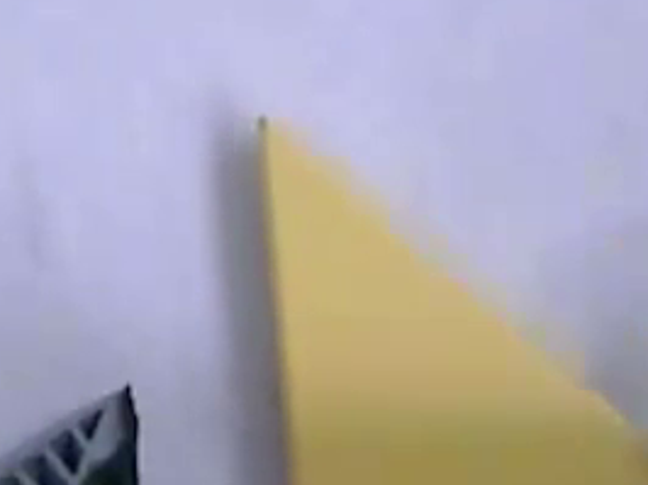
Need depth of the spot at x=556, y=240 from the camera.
~13.0 cm
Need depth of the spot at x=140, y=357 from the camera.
~12.6 cm
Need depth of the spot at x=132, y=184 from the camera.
~12.3 cm
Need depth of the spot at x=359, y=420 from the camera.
~13.0 cm
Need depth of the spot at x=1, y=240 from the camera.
~12.1 cm
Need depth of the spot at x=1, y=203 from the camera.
~12.0 cm
